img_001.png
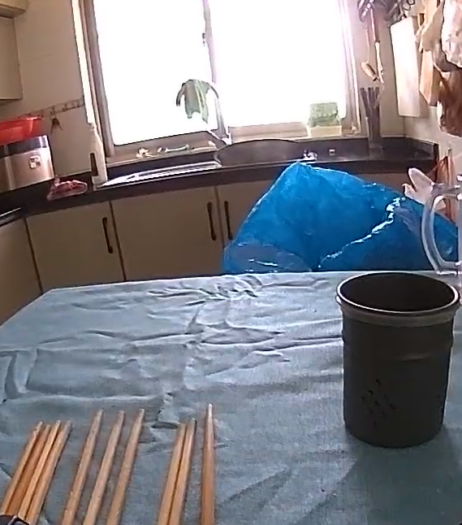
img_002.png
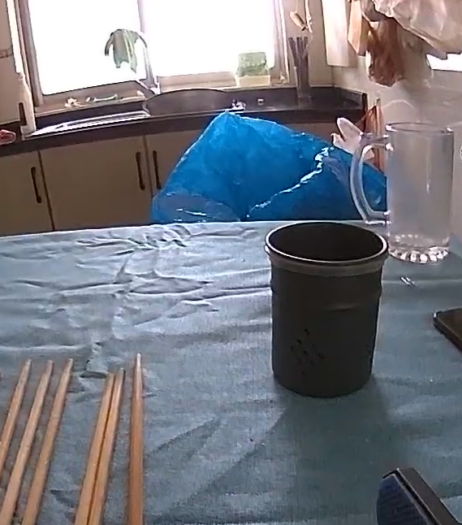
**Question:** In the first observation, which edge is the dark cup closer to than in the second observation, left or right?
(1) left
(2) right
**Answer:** 2

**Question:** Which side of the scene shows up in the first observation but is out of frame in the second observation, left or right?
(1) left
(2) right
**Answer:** 1

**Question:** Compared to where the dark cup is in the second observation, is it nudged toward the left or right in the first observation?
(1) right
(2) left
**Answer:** 1

